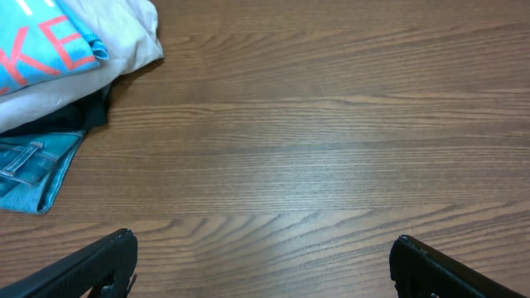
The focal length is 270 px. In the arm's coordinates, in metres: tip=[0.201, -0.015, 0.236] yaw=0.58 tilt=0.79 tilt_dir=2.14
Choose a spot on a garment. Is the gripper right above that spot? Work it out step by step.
Garment: pixel (122, 20)
Going straight down, the gripper lands at: (261, 243)
Offset right in the image ≈ -0.189 m
Offset up in the image ≈ 0.277 m
Image right, in the arm's axes = (cos(yaw), sin(yaw)) = (cos(0.58), sin(0.58)) = (0.836, 0.548)
Image up, in the arm's axes = (-sin(yaw), cos(yaw)) = (-0.548, 0.836)
Move = offset right × image right + offset up × image up = -0.189 × (0.836, 0.548) + 0.277 × (-0.548, 0.836) = (-0.310, 0.128) m
Target = tip + move = (0.201, -0.015) + (-0.310, 0.128) = (-0.109, 0.113) m
Distance to move = √((-0.310)² + 0.128²) = 0.335 m
Lined up (within 0.02 m)? 0.335 ≥ 0.02, so no
